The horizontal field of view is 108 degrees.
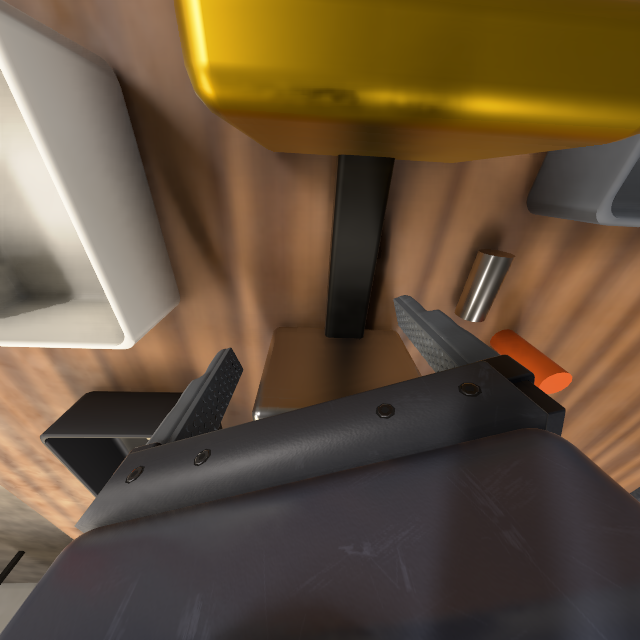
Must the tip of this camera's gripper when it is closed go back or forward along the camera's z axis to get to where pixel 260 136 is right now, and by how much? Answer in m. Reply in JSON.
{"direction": "back", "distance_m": 0.071}

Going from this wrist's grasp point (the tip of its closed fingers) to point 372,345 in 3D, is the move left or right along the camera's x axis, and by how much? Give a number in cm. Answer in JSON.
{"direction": "right", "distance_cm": 4.5}

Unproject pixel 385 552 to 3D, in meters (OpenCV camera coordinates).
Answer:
(0.010, 0.035, 0.035)

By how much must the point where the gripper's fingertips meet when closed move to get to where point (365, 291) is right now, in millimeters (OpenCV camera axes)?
(37, -31, 12)

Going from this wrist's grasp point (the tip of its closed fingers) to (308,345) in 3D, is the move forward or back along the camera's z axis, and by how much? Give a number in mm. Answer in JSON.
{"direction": "forward", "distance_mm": 22}

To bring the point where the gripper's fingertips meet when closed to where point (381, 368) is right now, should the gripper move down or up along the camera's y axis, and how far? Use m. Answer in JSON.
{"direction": "down", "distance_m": 0.023}

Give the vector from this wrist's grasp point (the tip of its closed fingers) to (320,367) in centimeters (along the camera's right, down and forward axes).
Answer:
(0.4, 2.1, 0.2)

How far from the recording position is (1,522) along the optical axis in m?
2.330

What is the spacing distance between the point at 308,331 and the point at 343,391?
68 millimetres

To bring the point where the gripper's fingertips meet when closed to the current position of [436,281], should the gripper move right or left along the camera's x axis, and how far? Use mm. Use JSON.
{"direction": "right", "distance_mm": 96}

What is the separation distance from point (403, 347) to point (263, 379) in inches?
4.26

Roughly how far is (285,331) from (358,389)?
7.9 cm

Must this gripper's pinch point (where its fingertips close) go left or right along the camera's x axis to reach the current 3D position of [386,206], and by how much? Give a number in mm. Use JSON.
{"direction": "right", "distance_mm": 44}

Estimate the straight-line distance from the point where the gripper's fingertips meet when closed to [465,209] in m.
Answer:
0.134

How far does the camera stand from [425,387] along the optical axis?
0.199 feet

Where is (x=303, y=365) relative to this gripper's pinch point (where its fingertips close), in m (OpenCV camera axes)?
(-0.007, 0.020, 0.002)

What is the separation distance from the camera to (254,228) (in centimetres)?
16.0

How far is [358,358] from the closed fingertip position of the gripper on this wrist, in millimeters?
38

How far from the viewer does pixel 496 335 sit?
210 mm

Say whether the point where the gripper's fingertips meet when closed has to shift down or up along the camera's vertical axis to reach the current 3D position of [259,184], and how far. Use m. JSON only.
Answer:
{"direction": "up", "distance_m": 0.097}
